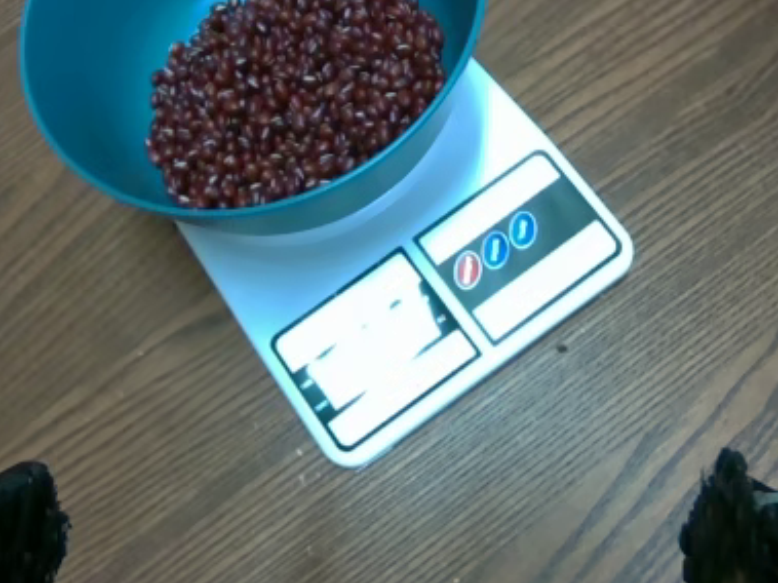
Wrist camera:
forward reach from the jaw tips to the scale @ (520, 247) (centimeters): 18.0
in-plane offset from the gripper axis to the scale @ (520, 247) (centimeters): 5.5 right, 4.1 down
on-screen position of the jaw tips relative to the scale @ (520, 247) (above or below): below
